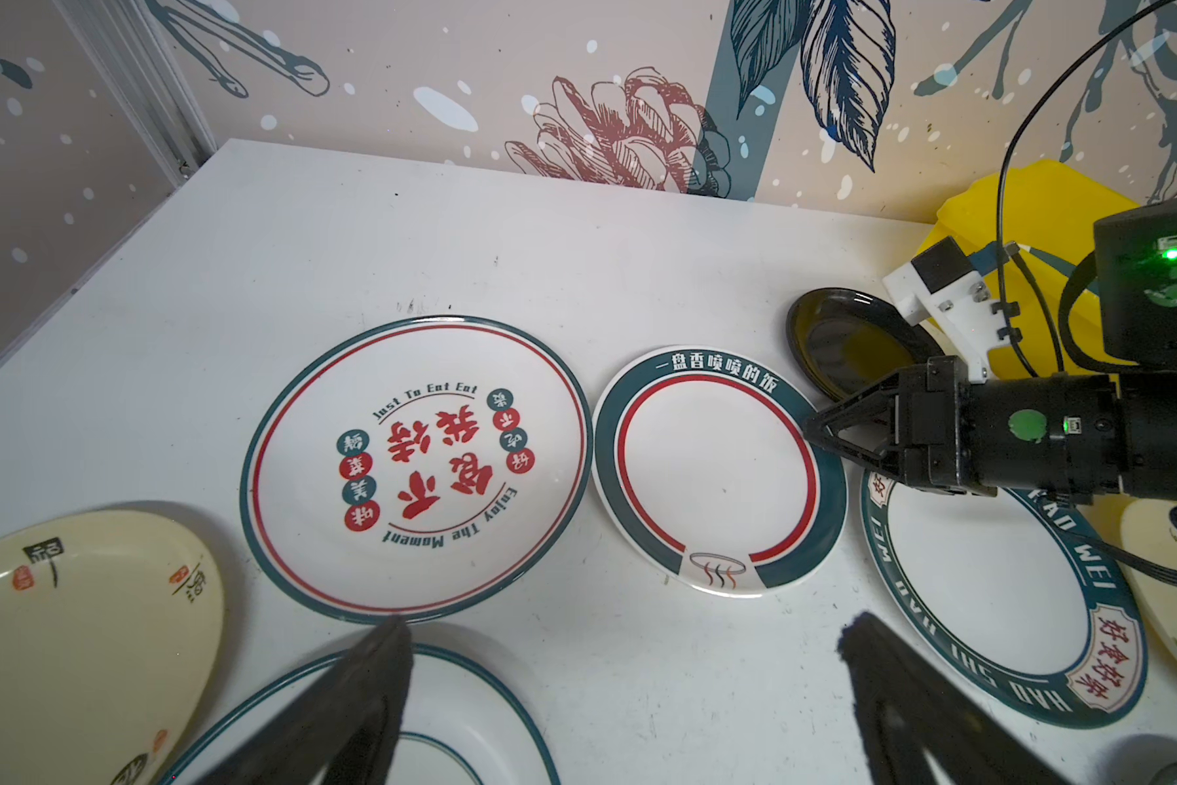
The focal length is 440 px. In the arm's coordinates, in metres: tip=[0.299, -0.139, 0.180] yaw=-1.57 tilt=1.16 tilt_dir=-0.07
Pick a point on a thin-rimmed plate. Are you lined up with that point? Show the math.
Thin-rimmed plate: pixel (416, 464)
Spot straight below the gripper: (568, 716)
Offset right in the image ≈ -0.106 m
Offset up in the image ≈ 0.123 m
Image right, in the arm's axes = (cos(yaw), sin(yaw)) = (cos(-1.57), sin(-1.57)) = (0.001, -1.000)
Image up, in the arm's axes = (-sin(yaw), cos(yaw)) = (1.000, 0.001)
Move = offset right × image right + offset up × image up = -0.106 × (0.001, -1.000) + 0.123 × (1.000, 0.001) = (0.123, 0.106) m
New position = tip + move = (0.299, -0.139) + (0.123, 0.106) = (0.422, -0.033) m
Distance to move = √(0.123² + 0.106²) = 0.162 m
Lined up (within 0.02 m)? 0.162 ≥ 0.02, so no
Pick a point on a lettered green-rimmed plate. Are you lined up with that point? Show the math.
Lettered green-rimmed plate: pixel (1019, 603)
Spot straight below the gripper: (568, 716)
Offset right in the image ≈ 0.293 m
Offset up in the image ≈ 0.057 m
Image right, in the arm's axes = (cos(yaw), sin(yaw)) = (cos(-1.57), sin(-1.57)) = (0.001, -1.000)
Image up, in the arm's axes = (-sin(yaw), cos(yaw)) = (1.000, 0.001)
Move = offset right × image right + offset up × image up = 0.293 × (0.001, -1.000) + 0.057 × (1.000, 0.001) = (0.057, -0.293) m
New position = tip + move = (0.299, -0.139) + (0.057, -0.293) = (0.356, -0.432) m
Distance to move = √(0.057² + (-0.293)²) = 0.298 m
Lined up (within 0.02 m)? 0.298 ≥ 0.02, so no
